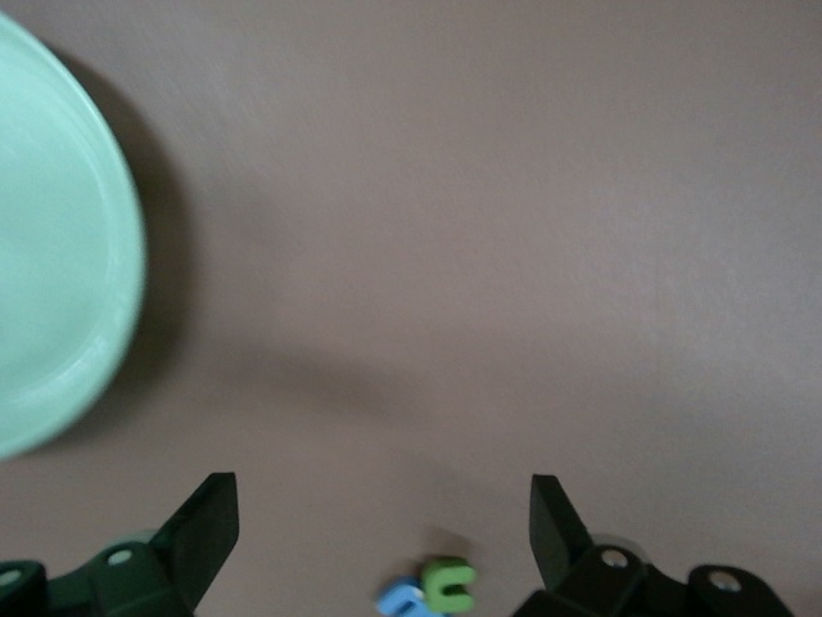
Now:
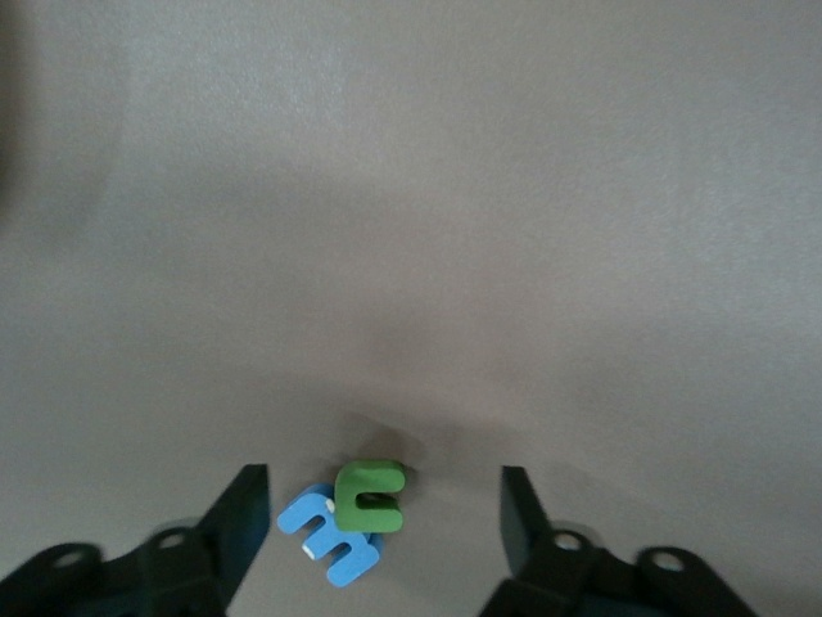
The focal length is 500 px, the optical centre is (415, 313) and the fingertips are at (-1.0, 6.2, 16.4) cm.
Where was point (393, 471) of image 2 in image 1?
[465, 567]
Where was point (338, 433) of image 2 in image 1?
[421, 540]
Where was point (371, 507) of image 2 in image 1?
[451, 594]
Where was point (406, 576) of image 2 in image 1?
out of view
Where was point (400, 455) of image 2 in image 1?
[467, 554]
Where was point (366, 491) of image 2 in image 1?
[447, 583]
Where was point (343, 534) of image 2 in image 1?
[428, 613]
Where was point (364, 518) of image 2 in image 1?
[446, 602]
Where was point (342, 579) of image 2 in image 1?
out of view
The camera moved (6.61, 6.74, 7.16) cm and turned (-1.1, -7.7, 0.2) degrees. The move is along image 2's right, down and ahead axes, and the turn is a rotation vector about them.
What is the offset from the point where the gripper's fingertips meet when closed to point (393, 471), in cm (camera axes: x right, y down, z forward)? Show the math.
In image 1: (465, 567)
Lens distortion: small
Corrected for the turn = (465, 567) rotated by (1.1, 7.7, -0.2) degrees = (534, 560)
Parallax in x = 534 - 393 = 141 px
Pixels from centre = 534 - 415 = 119 px
Depth = (focal length * move right - pixels from centre * move ahead) / parallax = (500 * 6.61 - 119 * 7.16) / 141 = (3305 - 852.04) / 141 = 2452.96 / 141 = 17.4 cm
Right of the camera = (x - centre x) * depth / focal length = (393 - 415) * 17.4 / 500 = -0.8 cm
Down from the camera = (y - centre y) * depth / focal length = (471 - 313) * 17.4 / 500 = 5.5 cm
From the fingertips = (right, down, depth) - fingertips = (-0.8, 5.5, 17.4) - (-1.0, 6.2, 16.4) = (0.2, -0.7, 1.0) cm
Would the fingertips close on that exact spot? maybe
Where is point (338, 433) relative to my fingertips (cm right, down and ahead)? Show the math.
In image 1: (421, 540)
Lens distortion: small
Corrected for the turn = (421, 540) rotated by (1.1, 7.7, -0.2) degrees = (489, 531)
Parallax in x = 489 - 338 = 151 px
Pixels from centre = 489 - 415 = 74 px
Depth = (focal length * move right - pixels from centre * move ahead) / parallax = (500 * 6.61 - 74 * 7.16) / 151 = (3305 - 529.84) / 151 = 2775.16 / 151 = 18.4 cm
Right of the camera = (x - centre x) * depth / focal length = (338 - 415) * 18.4 / 500 = -2.8 cm
Down from the camera = (y - centre y) * depth / focal length = (433 - 313) * 18.4 / 500 = 4.4 cm
From the fingertips = (right, down, depth) - fingertips = (-2.8, 4.4, 18.4) - (-1.0, 6.2, 16.4) = (-1.8, -1.8, 2.0) cm
Would the fingertips close on that exact spot? no
